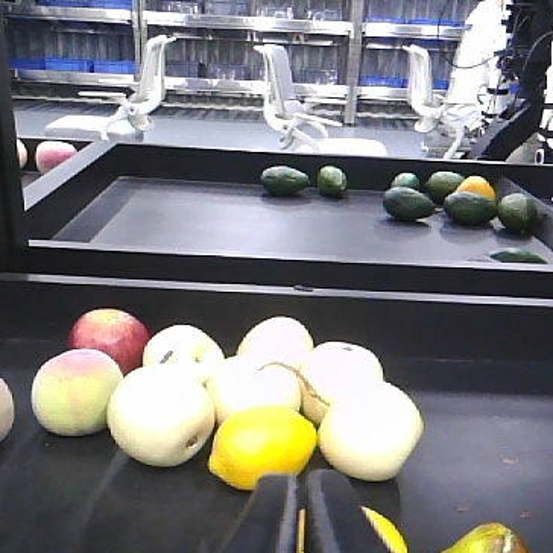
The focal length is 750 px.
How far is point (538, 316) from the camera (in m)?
0.823
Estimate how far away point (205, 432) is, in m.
0.622
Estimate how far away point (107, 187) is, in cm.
145.2
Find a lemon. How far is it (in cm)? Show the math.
Location: (265, 439)
Edge pixels: (208, 464), (314, 425)
Size in pixels = √((314 - 208)² + (464 - 425)²) = 113 px
Actual size ≈ 9.0 cm
Distance = focal length × actual size / size in pixels = 750 × 9.0 / 113 = 59.7 cm
